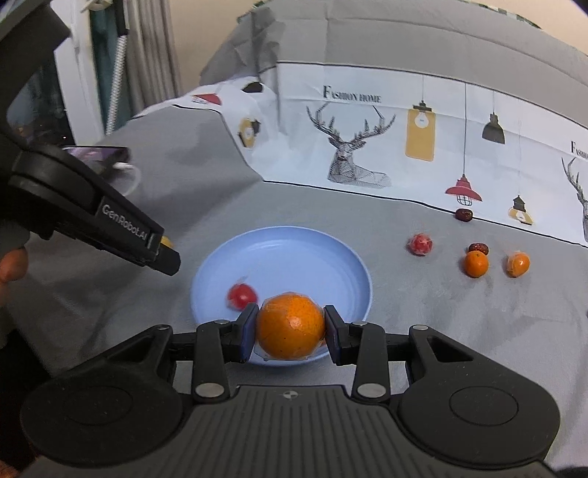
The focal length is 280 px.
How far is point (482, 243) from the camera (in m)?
0.363
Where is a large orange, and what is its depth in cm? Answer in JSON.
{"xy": [290, 326], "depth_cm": 11.7}
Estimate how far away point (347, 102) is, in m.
0.523
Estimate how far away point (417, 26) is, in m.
0.406
